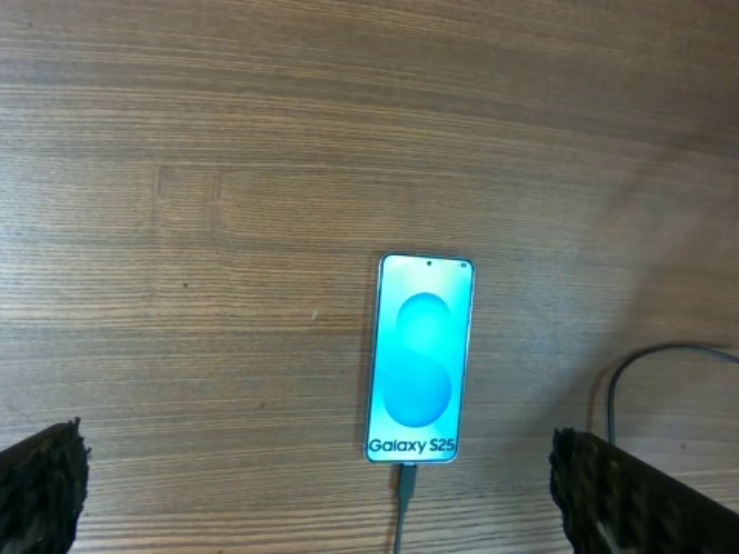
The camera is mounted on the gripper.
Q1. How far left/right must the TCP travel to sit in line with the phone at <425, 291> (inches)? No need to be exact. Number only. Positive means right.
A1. +3

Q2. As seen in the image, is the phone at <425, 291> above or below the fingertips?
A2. above

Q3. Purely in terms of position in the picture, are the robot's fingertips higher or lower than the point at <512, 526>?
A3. higher

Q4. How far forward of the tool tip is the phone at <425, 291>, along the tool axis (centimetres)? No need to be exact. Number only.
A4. 24

